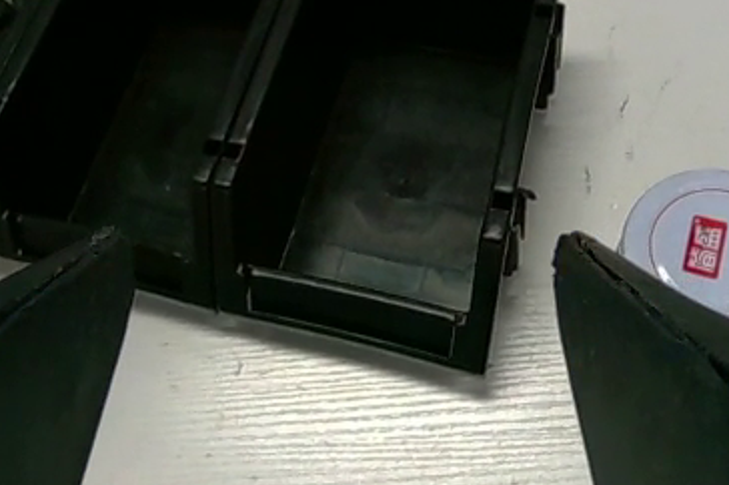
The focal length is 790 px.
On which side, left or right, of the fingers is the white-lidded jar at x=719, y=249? Right.
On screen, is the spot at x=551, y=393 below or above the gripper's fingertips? Below.
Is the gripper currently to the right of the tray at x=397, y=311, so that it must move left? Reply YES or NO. NO.
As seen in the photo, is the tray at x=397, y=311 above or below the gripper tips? Below.
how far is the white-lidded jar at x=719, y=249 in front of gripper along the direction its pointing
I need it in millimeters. 58 millimeters.
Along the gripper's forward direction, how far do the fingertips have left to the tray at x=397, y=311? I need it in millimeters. 74 millimeters.
